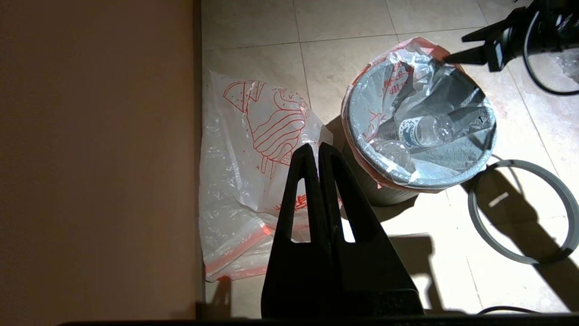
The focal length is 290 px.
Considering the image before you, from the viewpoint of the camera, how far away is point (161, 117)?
0.453 m

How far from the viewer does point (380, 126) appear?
1.732 ft

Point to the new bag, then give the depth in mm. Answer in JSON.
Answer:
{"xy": [253, 150], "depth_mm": 646}

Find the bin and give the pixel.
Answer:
(389, 192)

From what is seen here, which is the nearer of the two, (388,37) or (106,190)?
(106,190)

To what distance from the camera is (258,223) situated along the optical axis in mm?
630

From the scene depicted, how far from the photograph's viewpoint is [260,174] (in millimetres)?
634

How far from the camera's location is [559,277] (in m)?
0.680

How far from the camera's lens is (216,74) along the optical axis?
2.445 feet

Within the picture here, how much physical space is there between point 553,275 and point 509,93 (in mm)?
497

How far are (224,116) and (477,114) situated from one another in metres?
0.507

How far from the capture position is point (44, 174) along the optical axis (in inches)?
7.77

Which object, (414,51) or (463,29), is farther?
(463,29)

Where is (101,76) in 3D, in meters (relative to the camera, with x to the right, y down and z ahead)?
(-0.187, -0.090, 0.289)

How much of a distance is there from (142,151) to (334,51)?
28.38 inches

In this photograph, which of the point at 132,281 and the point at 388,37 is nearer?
the point at 132,281

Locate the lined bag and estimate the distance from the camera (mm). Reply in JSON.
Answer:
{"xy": [369, 99], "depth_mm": 530}

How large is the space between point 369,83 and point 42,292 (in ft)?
1.675

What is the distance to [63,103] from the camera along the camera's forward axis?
0.744ft

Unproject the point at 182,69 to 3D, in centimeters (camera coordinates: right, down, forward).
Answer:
(-23.0, -20.7, 62.7)
